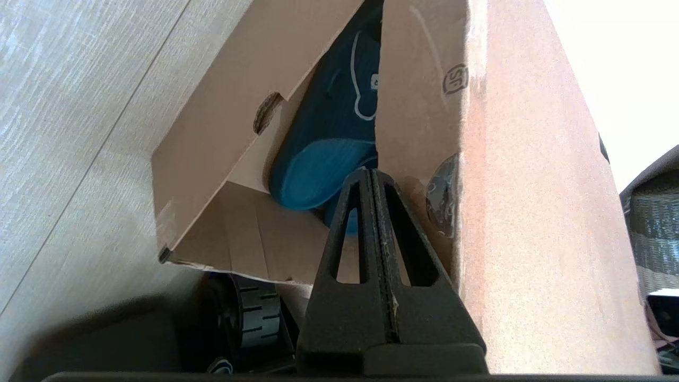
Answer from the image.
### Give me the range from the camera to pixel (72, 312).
Roughly 18in.

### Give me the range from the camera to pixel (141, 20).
Roughly 10in.

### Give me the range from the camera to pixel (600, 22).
Roughly 17in.

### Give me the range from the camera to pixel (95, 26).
Roughly 10in.

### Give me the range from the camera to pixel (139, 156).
Roughly 13in.

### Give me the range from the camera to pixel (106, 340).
Roughly 17in.

